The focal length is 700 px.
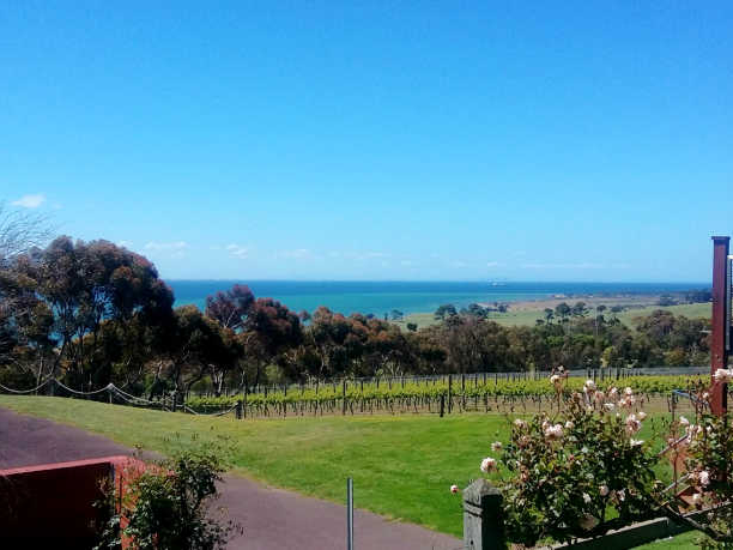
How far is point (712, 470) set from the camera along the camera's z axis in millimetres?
3937

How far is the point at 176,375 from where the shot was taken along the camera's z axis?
3143 cm

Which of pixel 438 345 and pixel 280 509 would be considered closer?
pixel 280 509

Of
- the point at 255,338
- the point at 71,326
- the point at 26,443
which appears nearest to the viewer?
the point at 26,443

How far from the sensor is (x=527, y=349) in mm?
47184

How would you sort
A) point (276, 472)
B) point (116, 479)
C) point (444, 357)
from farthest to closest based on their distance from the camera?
point (444, 357) → point (276, 472) → point (116, 479)

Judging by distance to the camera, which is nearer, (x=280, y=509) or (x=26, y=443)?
(x=280, y=509)

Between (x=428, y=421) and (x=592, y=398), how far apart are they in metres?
12.7

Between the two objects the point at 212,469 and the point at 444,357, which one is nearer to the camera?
the point at 212,469

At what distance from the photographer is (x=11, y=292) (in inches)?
405

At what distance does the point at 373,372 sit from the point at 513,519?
4044cm

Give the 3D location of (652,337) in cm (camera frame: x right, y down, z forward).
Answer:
(2087, 455, 5028)

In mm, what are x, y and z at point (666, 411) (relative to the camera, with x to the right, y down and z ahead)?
(8025, 3655, 18388)

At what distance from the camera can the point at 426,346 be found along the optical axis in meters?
45.0

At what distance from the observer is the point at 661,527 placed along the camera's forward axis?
19.9ft

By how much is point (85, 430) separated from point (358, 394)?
1059cm

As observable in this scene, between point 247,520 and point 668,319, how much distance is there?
167 ft

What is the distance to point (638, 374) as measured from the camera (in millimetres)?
29920

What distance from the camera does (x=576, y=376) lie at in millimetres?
30844

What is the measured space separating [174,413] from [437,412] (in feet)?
26.2

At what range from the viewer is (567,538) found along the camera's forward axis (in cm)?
420

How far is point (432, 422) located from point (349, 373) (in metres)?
26.8

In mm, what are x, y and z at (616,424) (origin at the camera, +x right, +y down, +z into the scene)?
(1510, 906, 4174)
